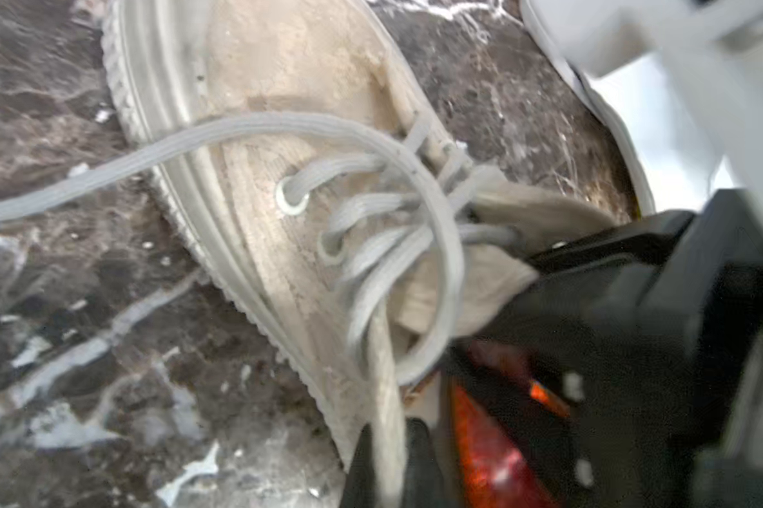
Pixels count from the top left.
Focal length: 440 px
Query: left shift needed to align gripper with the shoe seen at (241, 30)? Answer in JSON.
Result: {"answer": true}
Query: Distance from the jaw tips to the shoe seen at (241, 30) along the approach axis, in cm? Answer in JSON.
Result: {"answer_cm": 6.4}
